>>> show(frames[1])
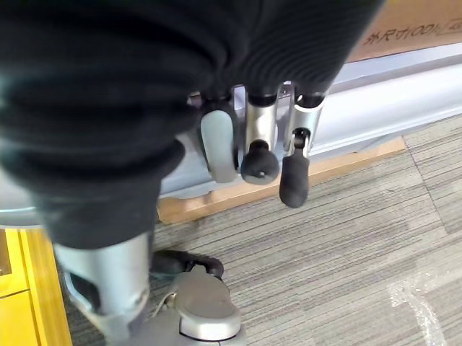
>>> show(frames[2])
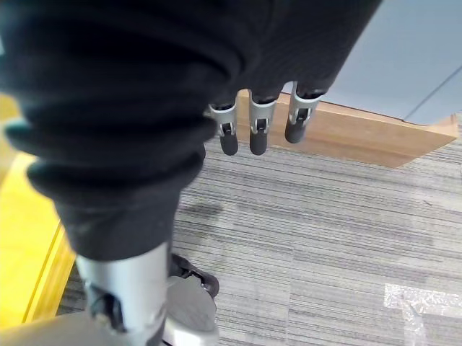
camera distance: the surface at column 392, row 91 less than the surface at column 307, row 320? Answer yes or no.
yes

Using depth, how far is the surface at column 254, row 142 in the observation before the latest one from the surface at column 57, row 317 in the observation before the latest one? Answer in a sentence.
It comes to 52 cm.

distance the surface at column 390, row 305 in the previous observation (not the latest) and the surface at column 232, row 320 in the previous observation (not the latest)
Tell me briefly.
roughly 67 cm

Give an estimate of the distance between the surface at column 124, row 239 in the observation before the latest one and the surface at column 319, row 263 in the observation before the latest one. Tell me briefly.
approx 72 cm

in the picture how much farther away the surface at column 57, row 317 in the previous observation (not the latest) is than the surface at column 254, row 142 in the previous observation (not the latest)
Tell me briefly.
31 cm more distance.

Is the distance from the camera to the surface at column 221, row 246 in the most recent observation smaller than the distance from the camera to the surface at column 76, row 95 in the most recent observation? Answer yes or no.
no

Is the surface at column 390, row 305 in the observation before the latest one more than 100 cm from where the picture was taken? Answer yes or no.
no

